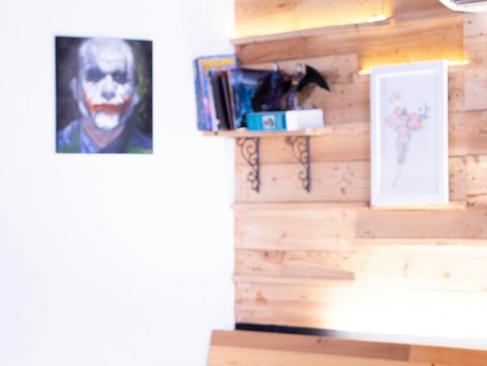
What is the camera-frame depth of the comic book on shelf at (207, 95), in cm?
642.2
